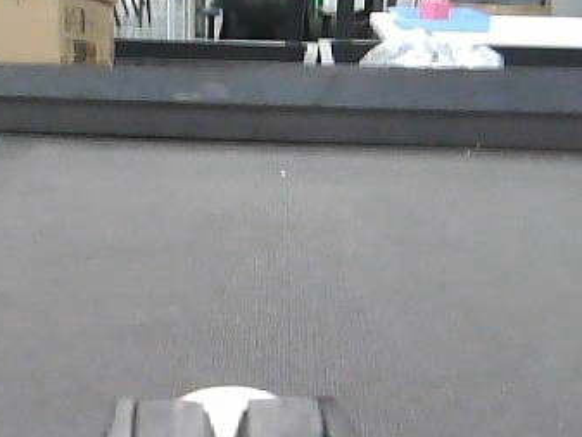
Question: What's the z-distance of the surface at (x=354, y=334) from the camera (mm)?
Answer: About 510 mm from the camera.

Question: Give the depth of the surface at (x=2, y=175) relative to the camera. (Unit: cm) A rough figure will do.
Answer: Roughly 79 cm.

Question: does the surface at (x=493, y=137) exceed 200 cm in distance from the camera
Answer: No

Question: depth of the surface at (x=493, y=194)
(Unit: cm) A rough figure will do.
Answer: About 78 cm.

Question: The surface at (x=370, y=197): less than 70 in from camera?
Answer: Yes

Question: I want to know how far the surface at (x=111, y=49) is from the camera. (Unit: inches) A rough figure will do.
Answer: 46 in from the camera.

